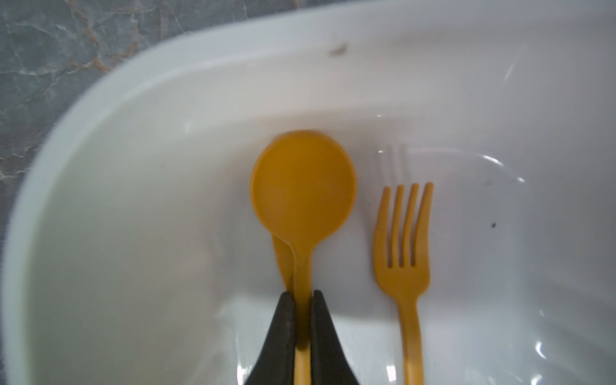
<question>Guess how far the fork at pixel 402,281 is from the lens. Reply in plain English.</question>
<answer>The fork at pixel 402,281 appears at a camera distance of 93 mm.</answer>
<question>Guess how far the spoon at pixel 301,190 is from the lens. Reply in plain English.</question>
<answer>The spoon at pixel 301,190 appears at a camera distance of 87 mm.</answer>
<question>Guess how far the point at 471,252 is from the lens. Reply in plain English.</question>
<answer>The point at 471,252 appears at a camera distance of 91 mm.</answer>
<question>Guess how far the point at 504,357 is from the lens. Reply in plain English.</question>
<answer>The point at 504,357 appears at a camera distance of 91 mm.</answer>
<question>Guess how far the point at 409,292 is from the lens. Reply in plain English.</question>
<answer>The point at 409,292 appears at a camera distance of 93 mm.</answer>
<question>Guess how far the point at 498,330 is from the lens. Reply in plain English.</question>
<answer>The point at 498,330 appears at a camera distance of 91 mm.</answer>
